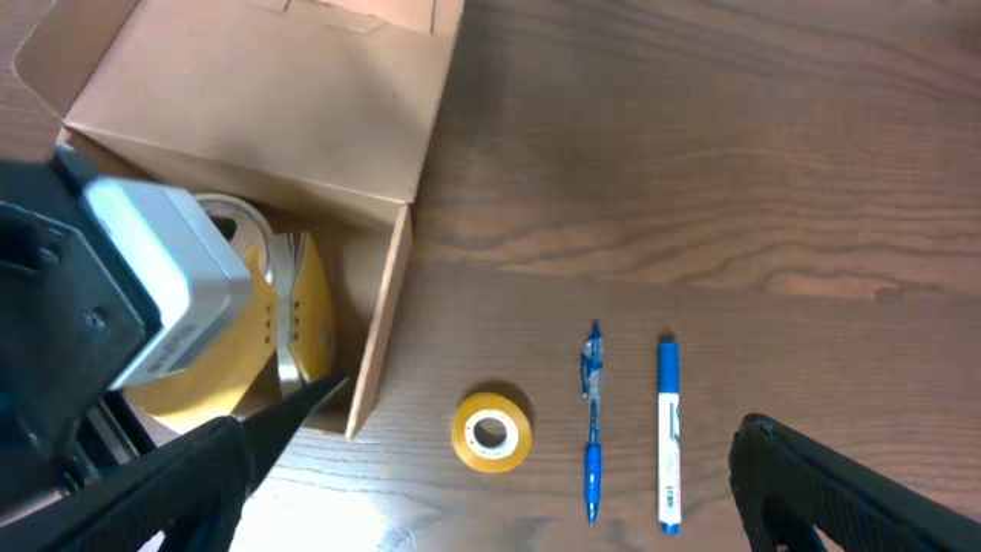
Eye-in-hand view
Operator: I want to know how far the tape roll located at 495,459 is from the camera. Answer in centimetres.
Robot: Somewhere near 35.0cm.
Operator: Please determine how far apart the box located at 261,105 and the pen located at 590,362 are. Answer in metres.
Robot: Roughly 0.282m in a straight line.
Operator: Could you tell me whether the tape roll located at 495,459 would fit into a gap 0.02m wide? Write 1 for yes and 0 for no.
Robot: 0
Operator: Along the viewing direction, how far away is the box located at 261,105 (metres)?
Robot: Looks like 0.290m.
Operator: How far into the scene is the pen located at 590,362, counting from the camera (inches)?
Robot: I'd say 14.8in.
